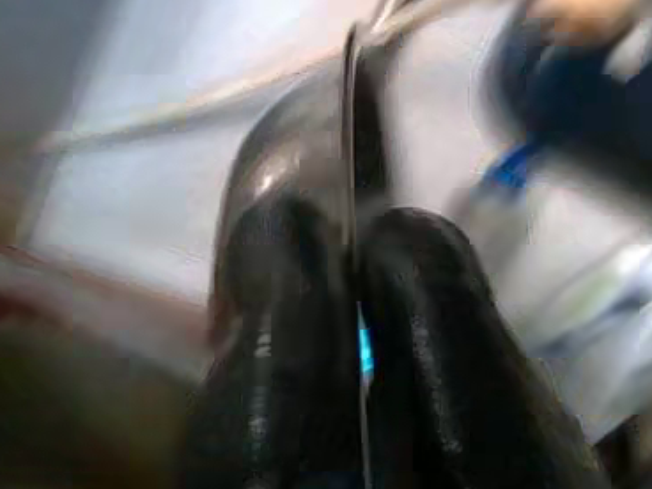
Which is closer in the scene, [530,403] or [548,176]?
[530,403]

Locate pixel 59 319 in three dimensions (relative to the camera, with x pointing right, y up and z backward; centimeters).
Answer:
(-16.4, -4.6, -43.2)

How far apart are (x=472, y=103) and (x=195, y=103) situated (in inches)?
8.71

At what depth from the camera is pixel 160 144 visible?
495 mm

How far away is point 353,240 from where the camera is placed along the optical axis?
0.312 feet

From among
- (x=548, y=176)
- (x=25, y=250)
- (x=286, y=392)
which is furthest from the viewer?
(x=548, y=176)

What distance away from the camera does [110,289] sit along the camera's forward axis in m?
0.506

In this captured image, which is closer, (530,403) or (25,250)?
(530,403)

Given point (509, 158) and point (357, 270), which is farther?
point (509, 158)

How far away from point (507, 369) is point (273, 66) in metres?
0.459

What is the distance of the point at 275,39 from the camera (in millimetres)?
494

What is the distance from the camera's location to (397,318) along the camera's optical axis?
0.075m

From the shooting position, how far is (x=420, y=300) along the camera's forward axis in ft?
0.244

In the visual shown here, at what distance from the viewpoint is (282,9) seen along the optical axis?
488 mm

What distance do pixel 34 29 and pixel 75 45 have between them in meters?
0.026

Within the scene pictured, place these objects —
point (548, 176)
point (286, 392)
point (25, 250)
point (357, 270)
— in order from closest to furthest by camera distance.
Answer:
1. point (286, 392)
2. point (357, 270)
3. point (25, 250)
4. point (548, 176)

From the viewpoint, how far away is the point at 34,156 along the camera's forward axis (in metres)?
0.469

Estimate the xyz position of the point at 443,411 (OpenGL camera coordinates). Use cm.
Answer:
(1.0, -1.5, -6.4)

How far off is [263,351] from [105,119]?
1.459 ft

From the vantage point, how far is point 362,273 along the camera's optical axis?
0.290ft

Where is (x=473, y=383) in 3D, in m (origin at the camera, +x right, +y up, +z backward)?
(0.013, -0.013, -0.066)

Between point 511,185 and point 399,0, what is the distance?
0.530 ft
